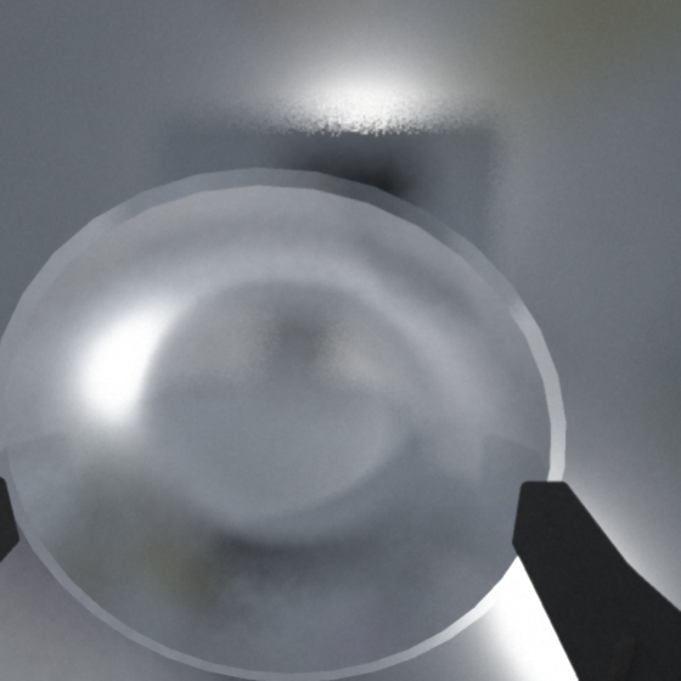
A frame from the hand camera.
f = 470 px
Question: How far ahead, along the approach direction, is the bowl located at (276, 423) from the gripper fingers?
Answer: About 3.5cm

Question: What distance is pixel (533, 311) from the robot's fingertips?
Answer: About 7.9cm

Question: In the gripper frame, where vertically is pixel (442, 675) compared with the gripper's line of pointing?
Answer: 9.2cm down

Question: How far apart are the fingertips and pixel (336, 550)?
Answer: About 5.0cm

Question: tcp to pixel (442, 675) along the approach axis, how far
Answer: About 3.6cm

